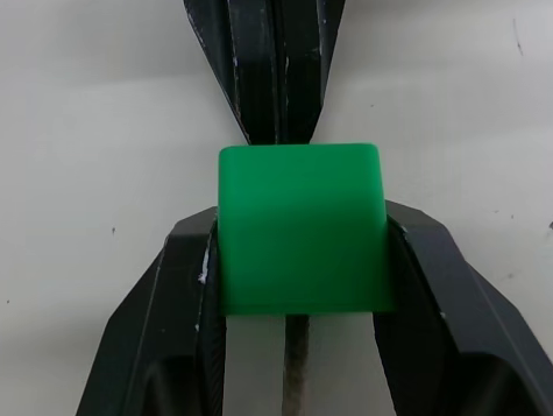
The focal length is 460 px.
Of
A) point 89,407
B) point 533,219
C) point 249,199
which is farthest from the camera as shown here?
point 533,219

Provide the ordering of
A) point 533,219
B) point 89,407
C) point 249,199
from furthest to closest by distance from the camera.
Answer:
point 533,219 → point 249,199 → point 89,407

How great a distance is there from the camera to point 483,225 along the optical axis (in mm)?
99

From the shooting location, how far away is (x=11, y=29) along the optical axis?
0.350 ft

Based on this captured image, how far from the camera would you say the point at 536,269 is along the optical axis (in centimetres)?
9.7

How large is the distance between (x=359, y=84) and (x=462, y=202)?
0.035 meters

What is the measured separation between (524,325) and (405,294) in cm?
1.6

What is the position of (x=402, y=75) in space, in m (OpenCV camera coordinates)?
(0.029, -0.031, 0.107)

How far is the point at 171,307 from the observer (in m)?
0.063

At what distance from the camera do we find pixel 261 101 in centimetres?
8.4

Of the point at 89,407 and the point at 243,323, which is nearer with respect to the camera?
the point at 89,407

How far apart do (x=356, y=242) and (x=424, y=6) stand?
7.1cm

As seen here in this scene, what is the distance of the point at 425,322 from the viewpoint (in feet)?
0.211

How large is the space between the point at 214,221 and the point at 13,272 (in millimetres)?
46

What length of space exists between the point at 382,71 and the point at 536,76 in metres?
0.037

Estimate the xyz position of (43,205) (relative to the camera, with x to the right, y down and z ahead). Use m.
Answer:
(-0.050, 0.000, 0.095)

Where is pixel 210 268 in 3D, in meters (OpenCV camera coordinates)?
(-0.010, 0.009, 0.070)

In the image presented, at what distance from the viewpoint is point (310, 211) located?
0.251 ft

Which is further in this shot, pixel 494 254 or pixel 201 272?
pixel 494 254

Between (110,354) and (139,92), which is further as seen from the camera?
(139,92)

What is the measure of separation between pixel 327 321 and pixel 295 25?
2.21 inches

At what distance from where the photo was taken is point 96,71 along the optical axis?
10.4cm

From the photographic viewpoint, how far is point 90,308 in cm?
9.0
